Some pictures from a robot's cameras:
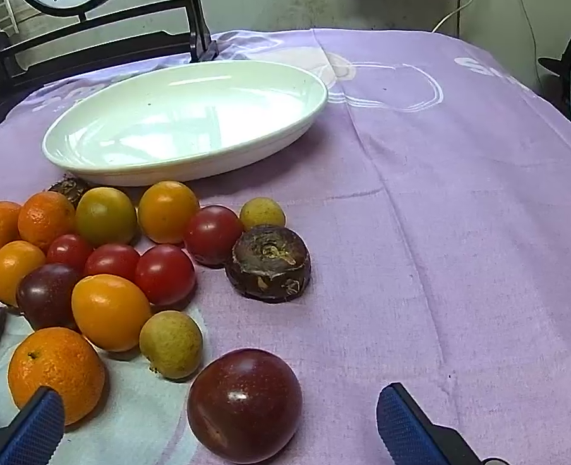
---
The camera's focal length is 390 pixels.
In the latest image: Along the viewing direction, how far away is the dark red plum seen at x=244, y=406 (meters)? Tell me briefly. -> Roughly 0.113 meters.
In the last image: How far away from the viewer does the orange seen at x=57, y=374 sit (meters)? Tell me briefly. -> 0.124 meters or so.
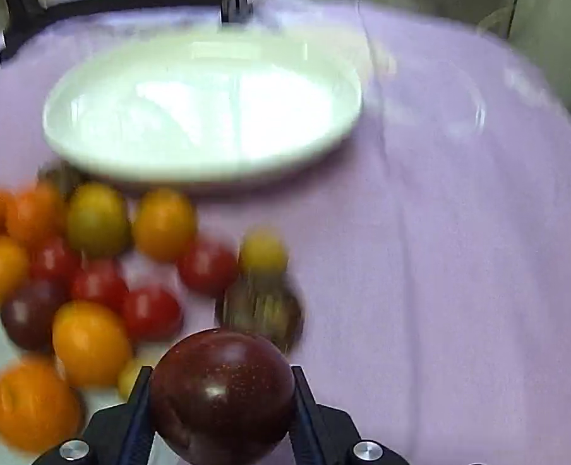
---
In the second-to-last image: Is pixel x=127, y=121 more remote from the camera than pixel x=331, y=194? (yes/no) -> yes
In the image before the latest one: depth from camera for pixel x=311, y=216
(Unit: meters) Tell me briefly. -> The depth is 0.242 meters.
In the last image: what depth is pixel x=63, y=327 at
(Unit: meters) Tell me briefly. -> Close to 0.149 meters.
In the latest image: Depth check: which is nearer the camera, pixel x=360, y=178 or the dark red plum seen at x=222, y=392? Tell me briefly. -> That would be the dark red plum seen at x=222, y=392.
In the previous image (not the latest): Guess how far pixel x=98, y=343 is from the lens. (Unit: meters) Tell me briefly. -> Depth: 0.154 meters.
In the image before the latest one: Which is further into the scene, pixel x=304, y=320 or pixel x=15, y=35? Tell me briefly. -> I think pixel x=15, y=35.
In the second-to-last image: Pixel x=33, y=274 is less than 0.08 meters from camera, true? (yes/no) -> no
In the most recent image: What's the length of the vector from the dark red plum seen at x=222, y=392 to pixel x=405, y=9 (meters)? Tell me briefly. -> 1.156 meters or so.
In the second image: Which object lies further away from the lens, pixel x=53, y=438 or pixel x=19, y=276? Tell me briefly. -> Pixel x=19, y=276, it's more distant.
